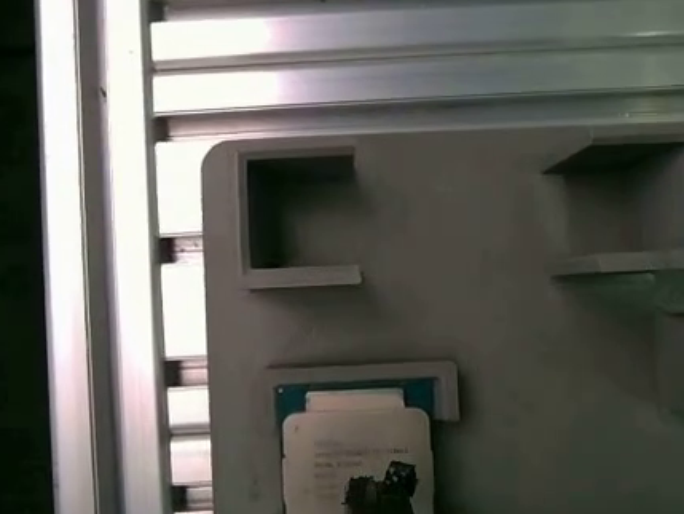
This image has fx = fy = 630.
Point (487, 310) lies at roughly 19.9 cm from the camera.
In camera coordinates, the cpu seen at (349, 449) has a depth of 18.2 cm.
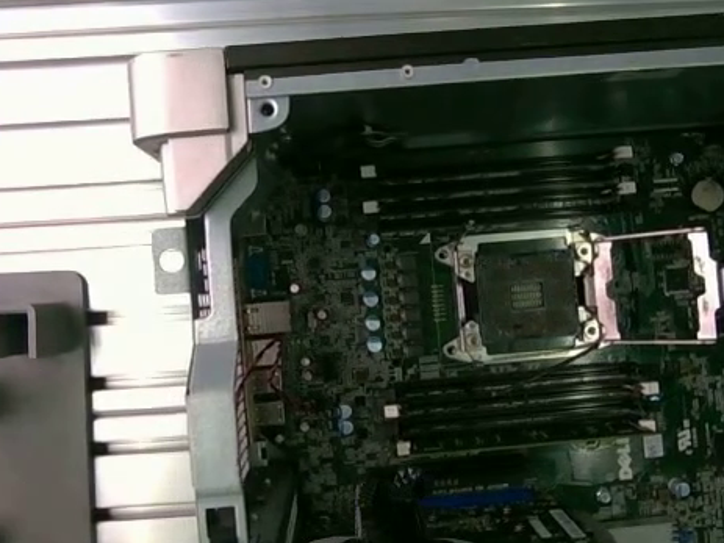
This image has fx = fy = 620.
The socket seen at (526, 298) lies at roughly 36.5 cm from the camera.
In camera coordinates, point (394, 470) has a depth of 36.0 cm.
